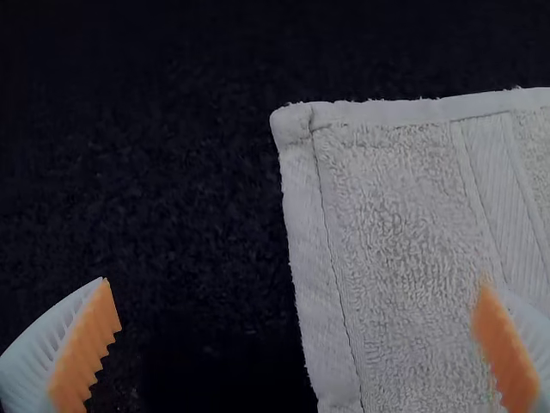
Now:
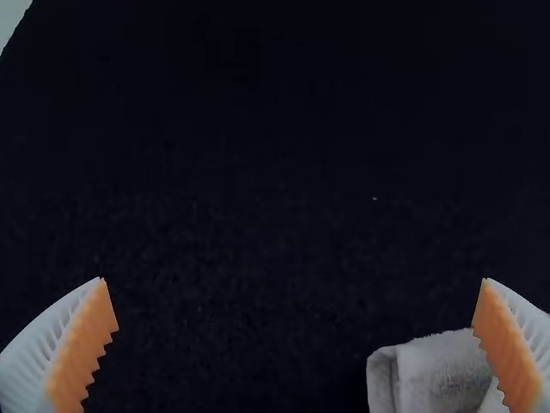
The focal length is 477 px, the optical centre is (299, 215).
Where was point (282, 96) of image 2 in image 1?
[107, 163]
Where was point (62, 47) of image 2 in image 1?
out of view
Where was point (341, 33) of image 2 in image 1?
out of view
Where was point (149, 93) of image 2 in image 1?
out of view
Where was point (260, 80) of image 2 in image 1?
[69, 132]
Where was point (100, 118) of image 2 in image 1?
out of view
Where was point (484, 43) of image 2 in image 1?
out of view
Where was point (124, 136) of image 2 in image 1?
out of view
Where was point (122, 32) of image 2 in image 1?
out of view
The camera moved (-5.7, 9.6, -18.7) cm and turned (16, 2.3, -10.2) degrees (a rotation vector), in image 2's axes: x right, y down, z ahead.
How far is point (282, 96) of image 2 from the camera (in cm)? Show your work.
Same point in image 1: (107, 163)
Lens distortion: too large to triangulate
Estimated depth ~ 33.2 cm
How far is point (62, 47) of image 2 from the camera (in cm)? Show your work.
Same point in image 1: out of view, so can't triangulate
Estimated depth ~ 34.0 cm
